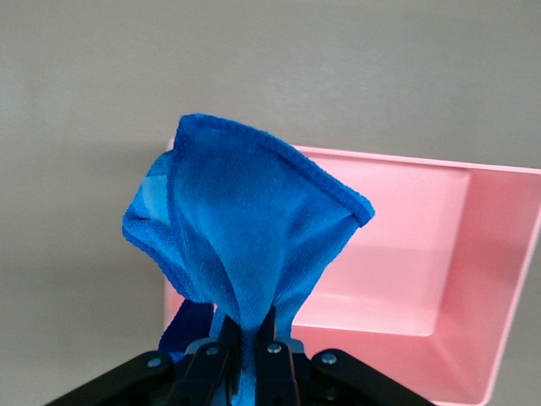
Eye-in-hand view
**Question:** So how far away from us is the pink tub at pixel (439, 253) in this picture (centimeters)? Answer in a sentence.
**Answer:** From the viewpoint of this photo, the pink tub at pixel (439, 253) is 38.5 cm away.

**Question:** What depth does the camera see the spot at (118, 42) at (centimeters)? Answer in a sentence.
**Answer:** Measured from the camera, the spot at (118, 42) is 34.0 cm away.

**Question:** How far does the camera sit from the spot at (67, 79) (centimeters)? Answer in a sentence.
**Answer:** From the lens, the spot at (67, 79) is about 35.0 cm away.

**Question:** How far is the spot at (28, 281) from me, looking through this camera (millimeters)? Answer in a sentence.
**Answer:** The spot at (28, 281) lies at roughly 405 mm from the camera.

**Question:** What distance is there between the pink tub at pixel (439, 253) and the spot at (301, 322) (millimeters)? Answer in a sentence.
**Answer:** The Euclidean distance from the pink tub at pixel (439, 253) to the spot at (301, 322) measures 187 mm.

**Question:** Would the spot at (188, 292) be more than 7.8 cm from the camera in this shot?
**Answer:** Yes.

